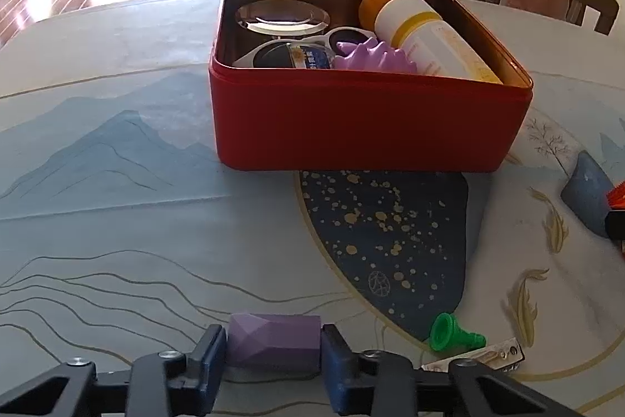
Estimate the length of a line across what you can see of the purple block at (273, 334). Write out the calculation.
Actual span ≈ 2.1 cm
Edge pixels: (272, 369), (274, 314)
Span in the image = √((274 − 272)² + (369 − 314)²) = 55 px
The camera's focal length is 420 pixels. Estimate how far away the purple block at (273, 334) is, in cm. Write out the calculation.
Distance from the camera = focal length × actual span ÷ span in the image = 420 × 2.1 ÷ 55 = 16.0 cm
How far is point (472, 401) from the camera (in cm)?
7.5
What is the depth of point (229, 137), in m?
0.218
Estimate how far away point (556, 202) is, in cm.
22.5
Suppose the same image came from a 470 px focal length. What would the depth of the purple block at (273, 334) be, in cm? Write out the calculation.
Distance from the camera = focal length × actual span ÷ span in the image = 470 × 2.1 ÷ 55 = 17.9 cm
